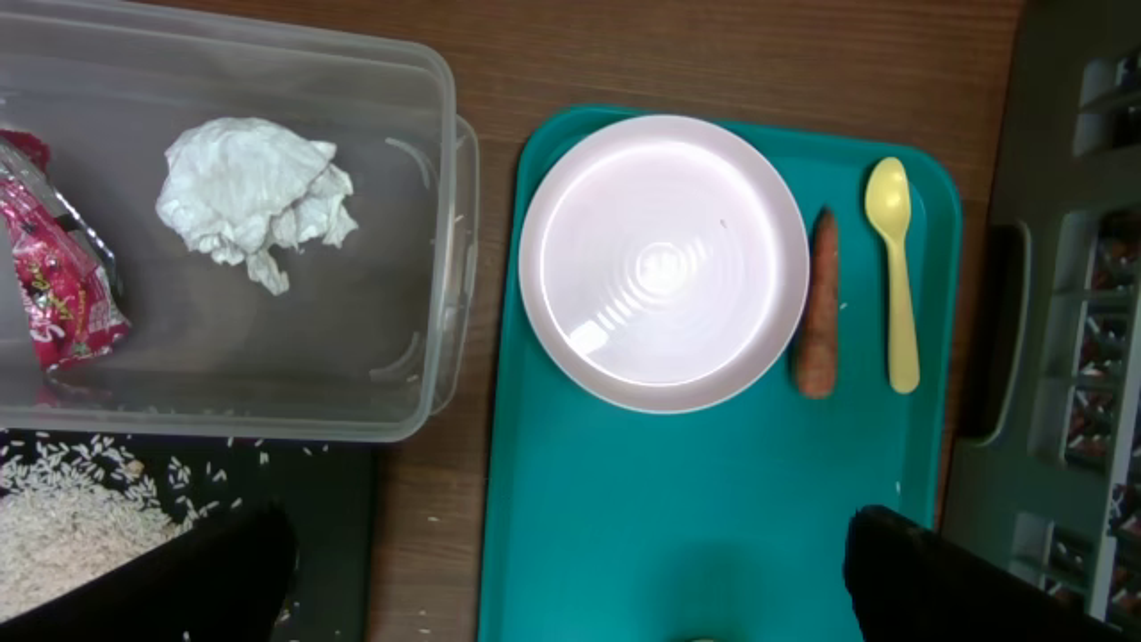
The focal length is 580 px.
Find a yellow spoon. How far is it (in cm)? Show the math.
Pixel: (885, 197)
Edges: (885, 159), (897, 391)
Apparent span = sqrt((897 - 885)^2 + (391 - 159)^2) = 232 px
Real span: about 15.8 cm
Depth = focal length * real span / apparent span = 580 * 15.8 / 232 = 39.5 cm
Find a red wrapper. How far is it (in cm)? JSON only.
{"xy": [77, 321], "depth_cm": 30.4}
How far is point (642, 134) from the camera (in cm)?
36.6
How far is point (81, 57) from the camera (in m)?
0.324
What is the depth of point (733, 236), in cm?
38.6
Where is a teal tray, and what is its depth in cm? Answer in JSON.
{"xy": [667, 518], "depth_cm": 38.6}
